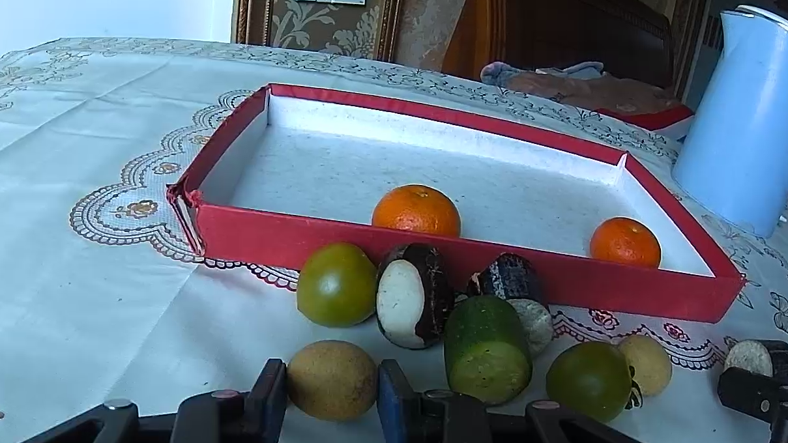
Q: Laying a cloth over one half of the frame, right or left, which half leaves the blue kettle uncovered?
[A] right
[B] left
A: [B] left
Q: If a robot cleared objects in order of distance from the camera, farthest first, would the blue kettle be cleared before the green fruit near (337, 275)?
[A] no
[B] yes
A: [B] yes
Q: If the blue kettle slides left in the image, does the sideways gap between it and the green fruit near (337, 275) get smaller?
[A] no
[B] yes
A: [B] yes
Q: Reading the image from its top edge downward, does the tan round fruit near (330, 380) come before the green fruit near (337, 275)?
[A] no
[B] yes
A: [A] no
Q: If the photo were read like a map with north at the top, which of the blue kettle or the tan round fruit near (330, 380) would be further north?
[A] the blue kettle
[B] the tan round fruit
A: [A] the blue kettle
